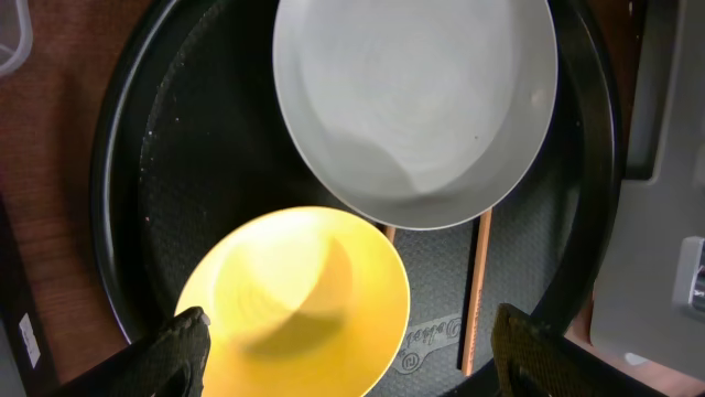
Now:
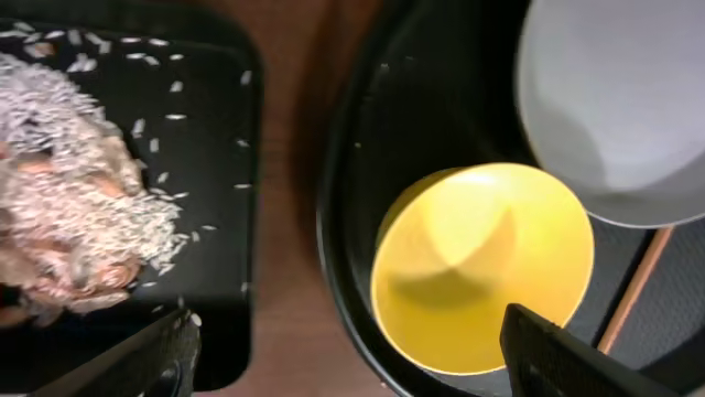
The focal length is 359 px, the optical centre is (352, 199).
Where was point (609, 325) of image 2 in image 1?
[469, 312]
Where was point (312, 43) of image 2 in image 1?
[58, 128]
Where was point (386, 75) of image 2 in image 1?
[156, 142]
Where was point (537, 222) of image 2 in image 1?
[356, 246]
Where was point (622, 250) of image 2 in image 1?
[457, 242]
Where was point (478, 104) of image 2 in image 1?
[269, 147]
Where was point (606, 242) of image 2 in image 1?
[440, 239]
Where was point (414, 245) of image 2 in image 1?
[247, 302]
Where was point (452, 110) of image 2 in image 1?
[243, 160]
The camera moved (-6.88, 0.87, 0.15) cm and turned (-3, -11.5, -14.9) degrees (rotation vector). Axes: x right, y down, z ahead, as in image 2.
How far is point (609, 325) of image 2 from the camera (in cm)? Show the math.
Match in image 1: (469, 312)
Lens distortion: small
Without the rotation = (469, 312) rotated by (3, 11.5, 14.9) degrees = (517, 338)
Parallax in x = 517 - 609 = -92 px
Pixels from centre = 517 - 352 = 165 px
Depth = (focal length * move right - pixels from centre * move ahead) / parallax = (359 * (-6.88) - 165 * 0.15) / (-92) = (-2469.92 - 24.75) / (-92) = -2494.67 / (-92) = 27.1 cm
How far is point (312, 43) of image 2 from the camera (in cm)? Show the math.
Match in image 1: (58, 128)
Lens distortion: small
Without the rotation = (58, 128) rotated by (3, 11.5, 14.9) degrees = (185, 61)
Parallax in x = 185 - 312 = -127 px
Pixels from centre = 185 - 352 = -167 px
Depth = (focal length * move right - pixels from centre * move ahead) / parallax = (359 * (-6.88) - (-167) * 0.15) / (-127) = (-2469.92 - (-25.05)) / (-127) = -2444.87 / (-127) = 19.3 cm
